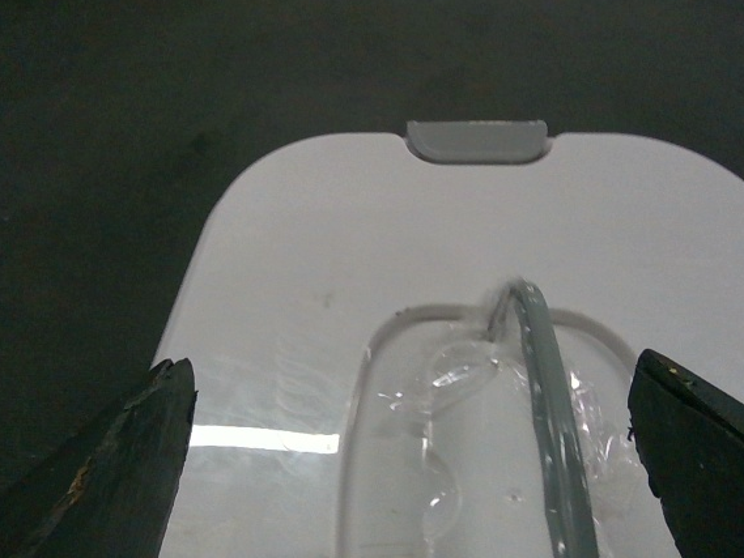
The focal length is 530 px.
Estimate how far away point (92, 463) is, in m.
0.070
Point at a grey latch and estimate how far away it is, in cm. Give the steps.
Position in the image: (459, 136)
Opposite edges: (407, 143), (548, 142)
Apparent span = √((548 - 407)² + (143 - 142)²) = 141 px
True span ≈ 6.5 cm
Depth = focal length × true span / apparent span = 530 × 6.5 / 141 = 24.4 cm
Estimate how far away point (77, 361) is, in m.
0.360
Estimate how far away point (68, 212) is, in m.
0.463
